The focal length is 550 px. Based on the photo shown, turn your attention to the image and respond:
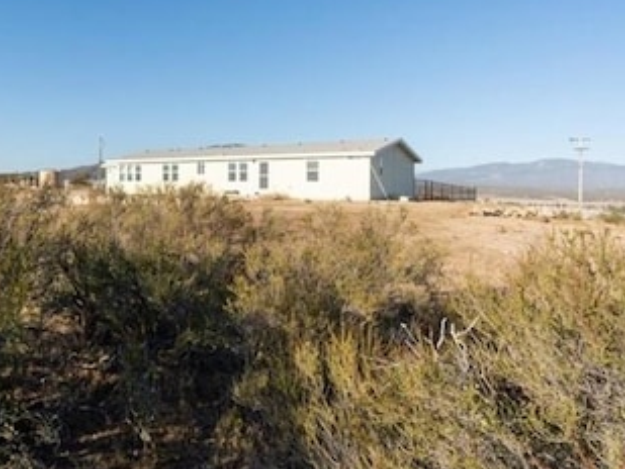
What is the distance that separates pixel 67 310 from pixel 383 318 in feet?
11.3

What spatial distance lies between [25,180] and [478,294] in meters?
5.65

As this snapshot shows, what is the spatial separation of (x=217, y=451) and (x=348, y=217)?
14.2ft

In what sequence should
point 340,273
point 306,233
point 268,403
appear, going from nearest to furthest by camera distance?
point 268,403 < point 340,273 < point 306,233

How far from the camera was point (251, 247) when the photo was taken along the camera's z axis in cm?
664

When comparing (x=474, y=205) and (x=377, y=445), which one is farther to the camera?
(x=474, y=205)

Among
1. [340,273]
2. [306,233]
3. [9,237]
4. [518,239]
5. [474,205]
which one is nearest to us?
[9,237]

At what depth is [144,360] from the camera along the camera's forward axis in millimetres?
5460

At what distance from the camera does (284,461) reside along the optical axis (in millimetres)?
4139

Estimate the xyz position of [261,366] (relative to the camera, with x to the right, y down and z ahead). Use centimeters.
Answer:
(-49, 115, 499)

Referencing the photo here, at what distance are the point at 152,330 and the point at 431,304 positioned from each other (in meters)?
3.15

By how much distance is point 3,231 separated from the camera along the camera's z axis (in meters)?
5.21

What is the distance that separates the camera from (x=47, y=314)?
559cm

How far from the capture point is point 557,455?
3.19 m

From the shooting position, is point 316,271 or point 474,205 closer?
point 316,271

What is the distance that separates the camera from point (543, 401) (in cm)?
323

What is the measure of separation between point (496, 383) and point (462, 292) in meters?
1.63

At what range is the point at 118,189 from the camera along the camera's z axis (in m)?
9.12

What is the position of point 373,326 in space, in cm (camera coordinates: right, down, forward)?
(51, 85, 557)

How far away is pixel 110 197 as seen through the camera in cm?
831

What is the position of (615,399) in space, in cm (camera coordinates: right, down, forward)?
(144, 79, 318)

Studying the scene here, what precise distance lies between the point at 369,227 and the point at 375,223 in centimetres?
34

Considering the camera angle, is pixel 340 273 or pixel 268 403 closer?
pixel 268 403
